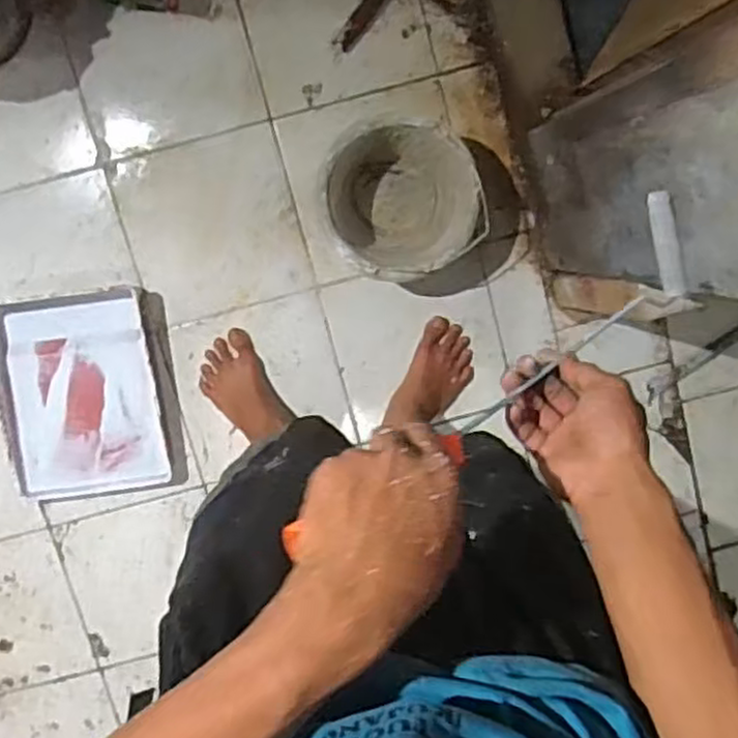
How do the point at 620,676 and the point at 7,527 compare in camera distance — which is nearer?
the point at 620,676

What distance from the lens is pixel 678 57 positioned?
0.71m

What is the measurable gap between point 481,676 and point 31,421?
1121 millimetres

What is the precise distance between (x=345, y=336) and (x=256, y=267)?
8.01 inches

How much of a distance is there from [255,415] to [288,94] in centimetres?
56.8

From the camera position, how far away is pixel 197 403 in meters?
1.38

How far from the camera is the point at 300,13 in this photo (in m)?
1.27

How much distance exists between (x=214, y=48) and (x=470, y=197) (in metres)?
0.51

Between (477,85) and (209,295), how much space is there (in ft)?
1.97

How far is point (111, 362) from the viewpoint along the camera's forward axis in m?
1.33

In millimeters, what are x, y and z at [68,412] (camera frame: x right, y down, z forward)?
(-536, 77, 1341)

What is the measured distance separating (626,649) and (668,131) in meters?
0.53

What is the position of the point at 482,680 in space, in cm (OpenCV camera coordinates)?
(6.5, 17.8, 43.2)

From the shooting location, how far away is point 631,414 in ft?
1.79

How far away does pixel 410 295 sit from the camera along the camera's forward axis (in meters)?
1.36

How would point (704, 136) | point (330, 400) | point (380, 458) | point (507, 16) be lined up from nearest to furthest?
point (380, 458) < point (704, 136) < point (507, 16) < point (330, 400)

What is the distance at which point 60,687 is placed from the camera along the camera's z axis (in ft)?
4.83

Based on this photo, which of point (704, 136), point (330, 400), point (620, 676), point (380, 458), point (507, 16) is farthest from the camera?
point (330, 400)

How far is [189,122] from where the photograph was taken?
4.303 ft

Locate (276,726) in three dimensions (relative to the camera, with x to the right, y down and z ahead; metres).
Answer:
(-0.044, 0.170, 0.359)

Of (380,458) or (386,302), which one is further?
(386,302)

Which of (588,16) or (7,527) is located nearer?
(588,16)

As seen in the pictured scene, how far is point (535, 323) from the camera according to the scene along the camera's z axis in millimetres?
1388
